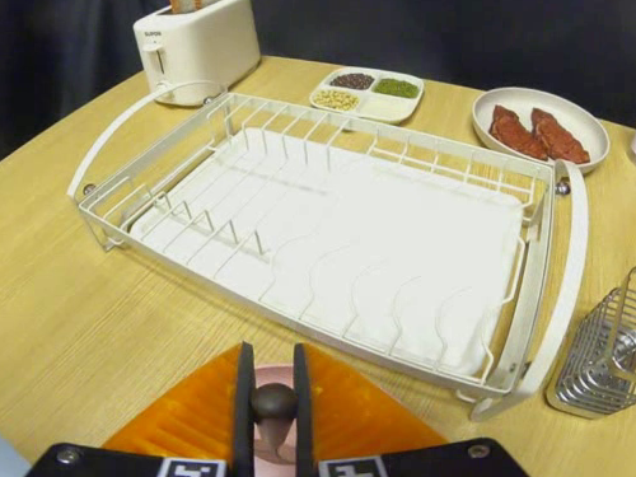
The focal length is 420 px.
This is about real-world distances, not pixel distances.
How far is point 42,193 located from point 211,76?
29.6 centimetres

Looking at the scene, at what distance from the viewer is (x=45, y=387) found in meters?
0.25

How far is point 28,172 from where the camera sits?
45.4 cm

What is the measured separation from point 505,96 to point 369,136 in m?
0.23

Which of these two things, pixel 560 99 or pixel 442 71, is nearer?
pixel 560 99

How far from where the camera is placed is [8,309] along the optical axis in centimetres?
30.1

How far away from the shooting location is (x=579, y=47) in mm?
496

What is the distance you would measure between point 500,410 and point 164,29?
56.6 centimetres

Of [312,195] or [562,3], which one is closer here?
[312,195]

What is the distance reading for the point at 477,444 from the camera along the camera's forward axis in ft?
0.26

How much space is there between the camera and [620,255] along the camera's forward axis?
33.2 cm

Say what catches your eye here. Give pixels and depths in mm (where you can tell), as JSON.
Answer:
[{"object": "white dish rack", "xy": [566, 266]}, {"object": "white toaster", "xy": [197, 43], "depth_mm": 473}, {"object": "wooden table", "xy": [42, 317], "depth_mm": 300}, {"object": "small wire basket", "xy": [627, 342]}, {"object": "pink spoon", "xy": [274, 438]}, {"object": "orange plate", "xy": [188, 419], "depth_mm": 99}]

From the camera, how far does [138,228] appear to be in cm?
37.2

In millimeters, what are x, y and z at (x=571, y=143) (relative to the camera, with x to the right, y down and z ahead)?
(325, -122, 445)

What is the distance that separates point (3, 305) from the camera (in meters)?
0.30

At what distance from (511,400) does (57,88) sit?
1074 mm

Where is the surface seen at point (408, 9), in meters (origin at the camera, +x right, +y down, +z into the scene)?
(0.168, -0.436, 0.597)

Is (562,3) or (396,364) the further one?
(562,3)
